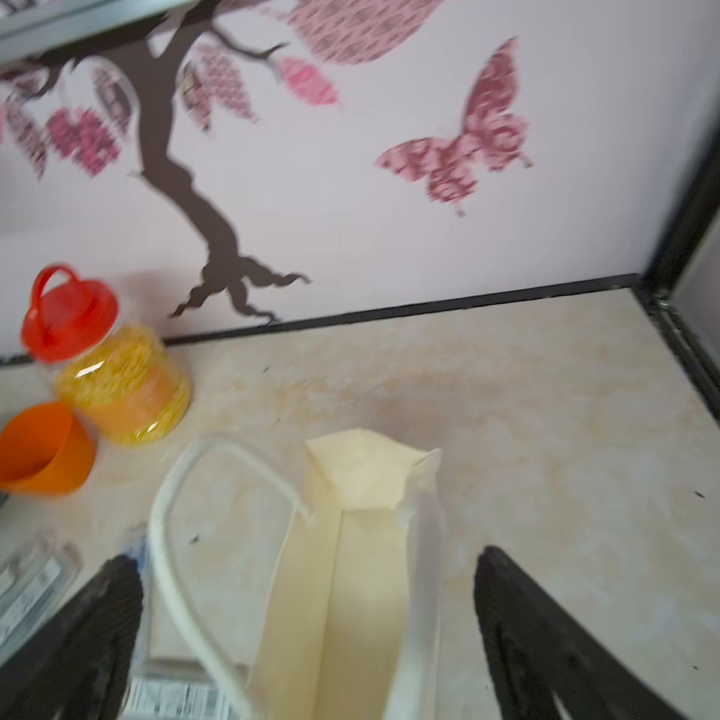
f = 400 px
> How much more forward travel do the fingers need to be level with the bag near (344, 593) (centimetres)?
19.7
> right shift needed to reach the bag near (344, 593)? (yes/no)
Yes.
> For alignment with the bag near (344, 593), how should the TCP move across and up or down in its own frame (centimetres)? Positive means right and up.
[3.4, -29.7]
